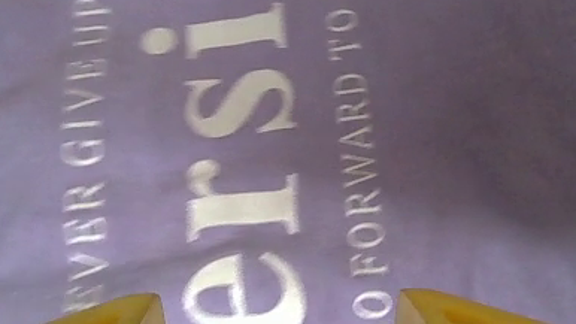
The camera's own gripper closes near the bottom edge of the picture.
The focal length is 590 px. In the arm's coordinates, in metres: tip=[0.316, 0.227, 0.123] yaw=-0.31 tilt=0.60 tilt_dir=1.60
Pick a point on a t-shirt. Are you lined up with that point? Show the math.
T-shirt: at (463, 38)
Where the gripper would land if it went straight down: (334, 256)
Gap right in the image: about 0.039 m
Gap up in the image: about 0.062 m
Image right, in the arm's axes = (cos(yaw), sin(yaw)) = (cos(-0.31), sin(-0.31)) = (0.952, -0.305)
Image up, in the arm's axes = (-sin(yaw), cos(yaw)) = (0.305, 0.952)
Move = gap right * image right + gap up * image up = 0.039 * (0.952, -0.305) + 0.062 * (0.305, 0.952) = (0.056, 0.047) m
Target = tip + move = (0.316, 0.227) + (0.056, 0.047) = (0.372, 0.274) m
Length of the move = sqrt(0.056^2 + 0.047^2) = 0.073 m
Lined up (within 0.02 m)? 0.073 >= 0.02, so no
